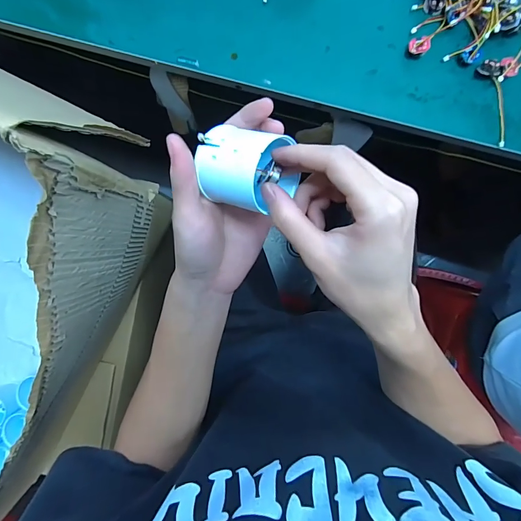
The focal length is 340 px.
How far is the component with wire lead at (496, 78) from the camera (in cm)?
35.6
